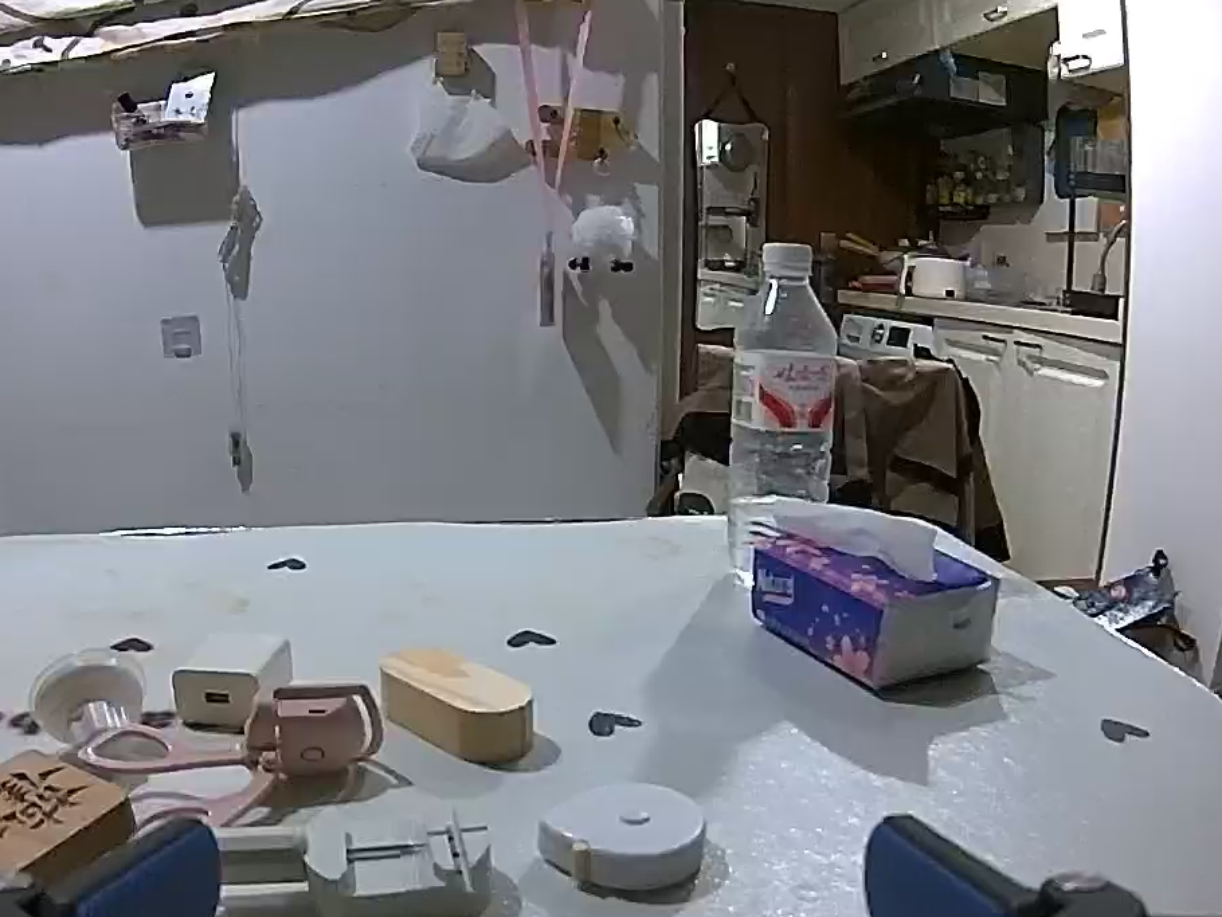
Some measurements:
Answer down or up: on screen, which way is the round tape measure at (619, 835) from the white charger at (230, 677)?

down

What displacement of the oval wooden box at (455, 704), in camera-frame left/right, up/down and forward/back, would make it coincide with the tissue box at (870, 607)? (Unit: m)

right 0.20 m, up 0.04 m and forward 0.05 m

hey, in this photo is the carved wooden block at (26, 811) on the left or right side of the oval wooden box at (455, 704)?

left

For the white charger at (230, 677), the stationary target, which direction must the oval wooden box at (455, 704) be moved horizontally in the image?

left

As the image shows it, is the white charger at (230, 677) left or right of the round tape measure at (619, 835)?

left

